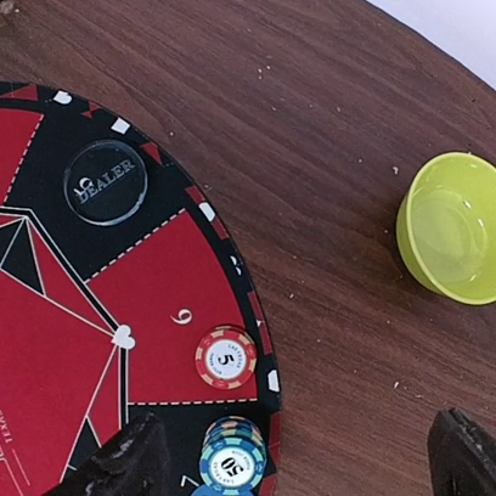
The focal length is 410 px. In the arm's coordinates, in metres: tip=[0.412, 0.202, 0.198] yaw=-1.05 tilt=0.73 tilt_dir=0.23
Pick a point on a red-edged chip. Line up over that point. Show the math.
Red-edged chip: pixel (226, 355)
Going straight down, the gripper lands at: (232, 372)
Offset right in the image ≈ -0.004 m
Offset up in the image ≈ 0.011 m
Image right, in the arm's axes = (cos(yaw), sin(yaw)) = (cos(-1.05), sin(-1.05)) = (0.498, -0.867)
Image up, in the arm's axes = (-sin(yaw), cos(yaw)) = (0.867, 0.498)
Move = offset right * image right + offset up * image up = -0.004 * (0.498, -0.867) + 0.011 * (0.867, 0.498) = (0.008, 0.009) m
New position = tip + move = (0.412, 0.202) + (0.008, 0.009) = (0.420, 0.211) m
Distance to move = sqrt(0.008^2 + 0.009^2) = 0.012 m
Lined up to begin with (within 0.02 m)? 0.012 < 0.02, so yes
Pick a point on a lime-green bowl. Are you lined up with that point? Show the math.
Lime-green bowl: pixel (461, 215)
Going straight down, the gripper lands at: (232, 372)
Offset right in the image ≈ 0.185 m
Offset up in the image ≈ 0.114 m
Image right, in the arm's axes = (cos(yaw), sin(yaw)) = (cos(-1.05), sin(-1.05)) = (0.498, -0.867)
Image up, in the arm's axes = (-sin(yaw), cos(yaw)) = (0.867, 0.498)
Move = offset right * image right + offset up * image up = 0.185 * (0.498, -0.867) + 0.114 * (0.867, 0.498) = (0.191, -0.104) m
New position = tip + move = (0.412, 0.202) + (0.191, -0.104) = (0.603, 0.098) m
Distance to move = sqrt(0.191^2 + (-0.104)^2) = 0.217 m
Lined up (within 0.02 m)? 0.217 >= 0.02, so no
